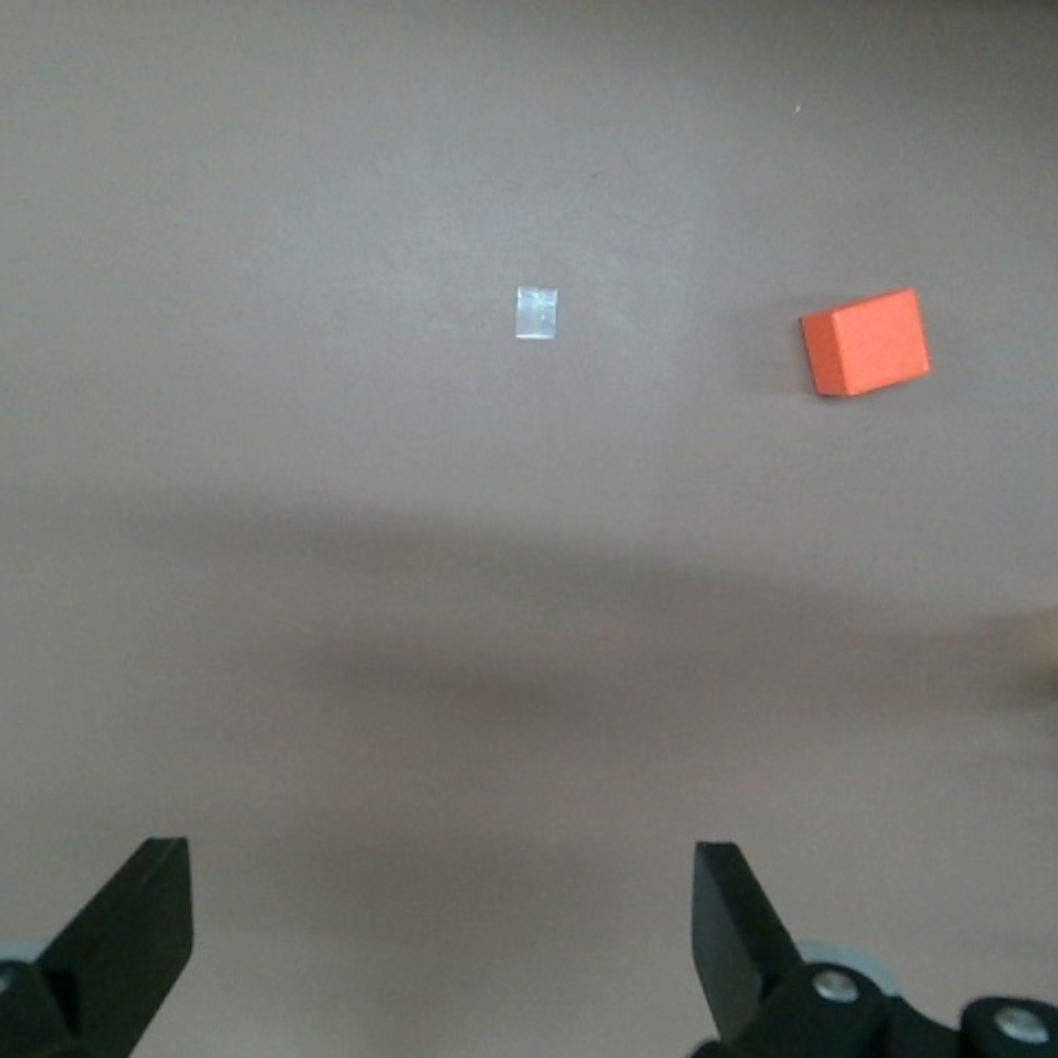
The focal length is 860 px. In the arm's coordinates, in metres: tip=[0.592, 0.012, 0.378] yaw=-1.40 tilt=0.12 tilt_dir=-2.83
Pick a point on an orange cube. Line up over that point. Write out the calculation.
Orange cube: pixel (867, 342)
Spot straight below the gripper: (470, 511)
Error right in the picture ≈ 0.230 m
Error up in the picture ≈ 0.098 m
Picture right, in the arm's axes = (cos(yaw), sin(yaw)) = (cos(-1.40), sin(-1.40)) = (0.170, -0.985)
Picture up, in the arm's axes = (-sin(yaw), cos(yaw)) = (0.985, 0.170)
Move = error right · picture right + error up · picture up = 0.230 · (0.170, -0.985) + 0.098 · (0.985, 0.170) = (0.136, -0.210) m
New position = tip + move = (0.592, 0.012) + (0.136, -0.210) = (0.728, -0.198) m
Length of the move = √(0.136² + (-0.210)²) = 0.250 m
Lined up before the move (within 0.02 m)? 0.250 ≥ 0.02, so no
